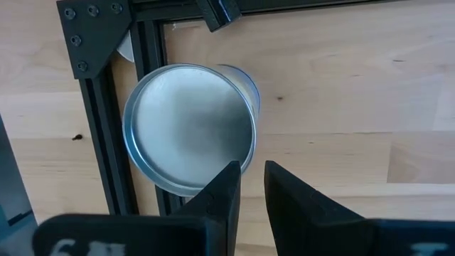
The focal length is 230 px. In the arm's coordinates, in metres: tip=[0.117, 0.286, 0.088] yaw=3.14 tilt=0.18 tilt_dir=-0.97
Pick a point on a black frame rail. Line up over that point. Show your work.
Black frame rail: pixel (106, 128)
Where the gripper would land: (252, 129)
Error right in the image ≈ -0.132 m
Error up in the image ≈ 0.002 m
Image right, in the arm's axes = (cos(yaw), sin(yaw)) = (cos(3.14), sin(3.14)) = (-1.000, 0.002)
Image up, in the arm's axes = (-sin(yaw), cos(yaw)) = (-0.002, -1.000)
Move = error right · image right + error up · image up = -0.132 · (-1.000, 0.002) + 0.002 · (-0.002, -1.000) = (0.132, -0.002) m
New position = tip + move = (0.117, 0.286) + (0.132, -0.002) = (0.249, 0.284) m
Length of the move = √(0.132² + (-0.002)²) = 0.132 m
Lined up to begin with (within 0.02 m)? 0.132 ≥ 0.02, so no
